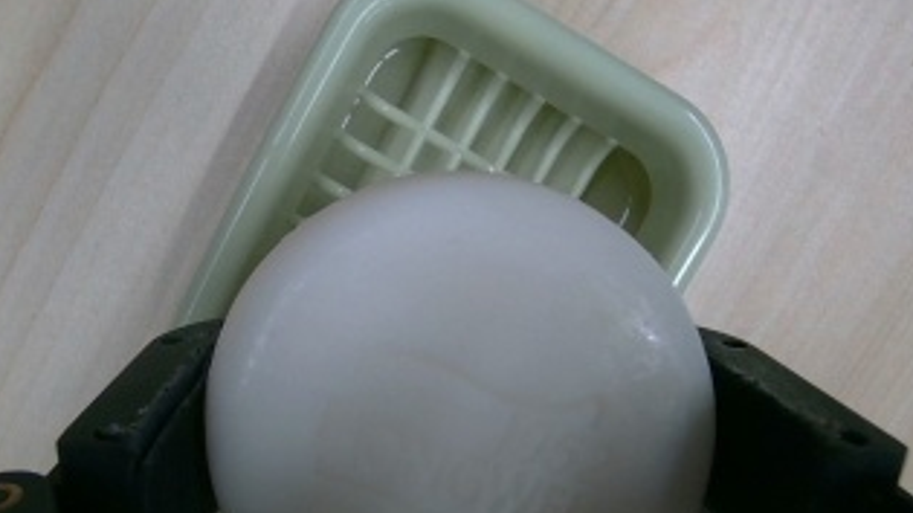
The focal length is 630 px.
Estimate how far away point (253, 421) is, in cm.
7.5
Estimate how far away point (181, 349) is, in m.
0.085
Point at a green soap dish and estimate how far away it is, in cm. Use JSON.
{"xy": [450, 82], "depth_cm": 13.7}
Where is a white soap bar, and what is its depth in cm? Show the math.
Position in the image: (459, 415)
Opposite edges: (210, 421), (711, 421)
Apparent size = 711 - 210 = 501 px
Real size ~ 6.1 cm
Distance from the camera = focal length * real size / apparent size = 630 * 6.1 / 501 = 7.7 cm
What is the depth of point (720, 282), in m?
0.156
